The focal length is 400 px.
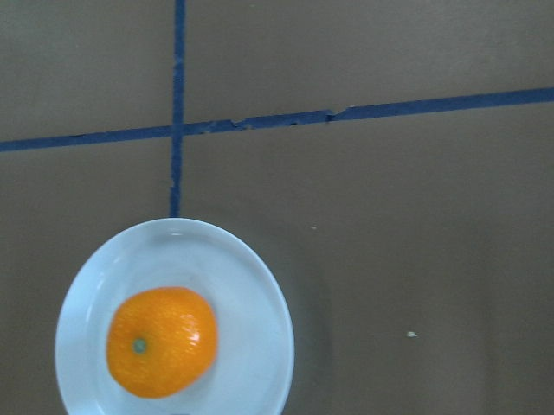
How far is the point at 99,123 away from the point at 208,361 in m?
0.23

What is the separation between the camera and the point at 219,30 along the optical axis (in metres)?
0.34

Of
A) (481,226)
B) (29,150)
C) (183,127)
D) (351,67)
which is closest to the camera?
(481,226)

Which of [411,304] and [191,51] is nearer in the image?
[411,304]

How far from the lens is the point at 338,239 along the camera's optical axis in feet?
0.96

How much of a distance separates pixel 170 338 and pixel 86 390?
11.7cm

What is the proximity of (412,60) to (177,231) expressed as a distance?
220 mm

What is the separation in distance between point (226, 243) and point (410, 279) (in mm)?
135

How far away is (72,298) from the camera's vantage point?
32.0 cm

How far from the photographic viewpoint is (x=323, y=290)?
29.0 centimetres

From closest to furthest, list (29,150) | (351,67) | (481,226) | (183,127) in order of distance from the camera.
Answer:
(481,226)
(351,67)
(183,127)
(29,150)

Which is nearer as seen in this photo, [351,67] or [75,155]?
[351,67]

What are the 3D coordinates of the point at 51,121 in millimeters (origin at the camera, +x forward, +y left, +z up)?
(367, 208, 78)

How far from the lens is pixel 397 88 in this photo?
29.8cm

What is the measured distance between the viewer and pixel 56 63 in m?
0.37

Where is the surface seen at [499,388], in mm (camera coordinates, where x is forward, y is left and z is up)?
(258, -143, -118)

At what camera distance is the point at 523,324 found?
10.22 inches

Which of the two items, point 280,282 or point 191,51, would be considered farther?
point 191,51

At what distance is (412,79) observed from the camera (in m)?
0.30

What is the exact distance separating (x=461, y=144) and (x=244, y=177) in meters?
0.16

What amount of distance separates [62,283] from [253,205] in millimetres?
180

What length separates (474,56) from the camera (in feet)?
0.95

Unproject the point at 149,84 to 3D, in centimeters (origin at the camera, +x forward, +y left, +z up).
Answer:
(34.8, 11.2, 10.6)
